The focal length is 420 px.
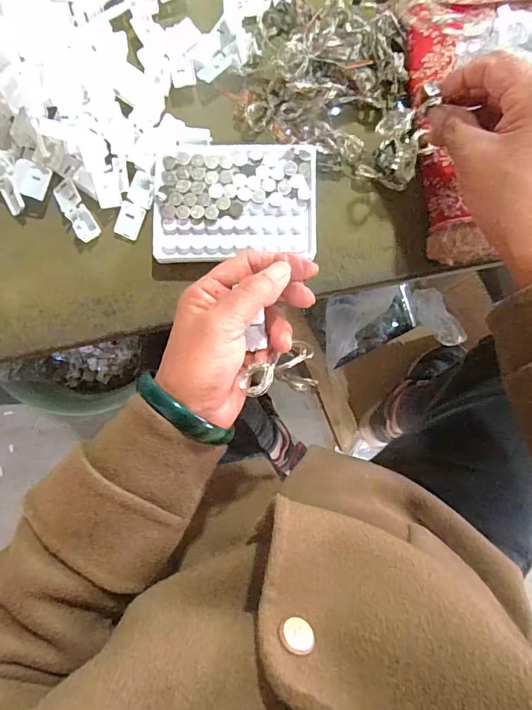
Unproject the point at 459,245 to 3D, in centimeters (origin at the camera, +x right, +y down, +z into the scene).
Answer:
(15.1, -8.6, 33.2)

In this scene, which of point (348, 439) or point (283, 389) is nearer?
point (348, 439)

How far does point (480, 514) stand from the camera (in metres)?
0.416

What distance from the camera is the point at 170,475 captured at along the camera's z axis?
0.259 metres

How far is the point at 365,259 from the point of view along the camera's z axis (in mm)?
351

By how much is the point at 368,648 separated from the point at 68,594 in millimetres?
169

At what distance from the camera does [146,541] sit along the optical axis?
257mm

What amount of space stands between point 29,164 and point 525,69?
1.181 ft

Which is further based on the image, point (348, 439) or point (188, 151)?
point (348, 439)

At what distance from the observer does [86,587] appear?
0.243 metres

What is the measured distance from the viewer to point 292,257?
267 millimetres

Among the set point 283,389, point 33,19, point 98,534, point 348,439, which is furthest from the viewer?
point 283,389

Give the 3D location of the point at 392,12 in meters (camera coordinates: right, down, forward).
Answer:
(0.103, -0.278, 0.346)

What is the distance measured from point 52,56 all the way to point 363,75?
249mm

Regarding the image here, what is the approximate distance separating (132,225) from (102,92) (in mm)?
106

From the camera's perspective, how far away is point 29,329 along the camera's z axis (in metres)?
0.351

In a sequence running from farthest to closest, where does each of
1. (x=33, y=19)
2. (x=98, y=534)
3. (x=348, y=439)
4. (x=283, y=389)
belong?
(x=283, y=389) > (x=348, y=439) > (x=33, y=19) > (x=98, y=534)

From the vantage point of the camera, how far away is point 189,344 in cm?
24.6

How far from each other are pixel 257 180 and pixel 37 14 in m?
0.221

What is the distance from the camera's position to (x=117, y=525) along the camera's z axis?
0.242 m

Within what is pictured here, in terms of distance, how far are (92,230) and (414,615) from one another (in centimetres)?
34.5

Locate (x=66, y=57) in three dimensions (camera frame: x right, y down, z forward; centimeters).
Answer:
(-15.9, -23.7, 33.8)
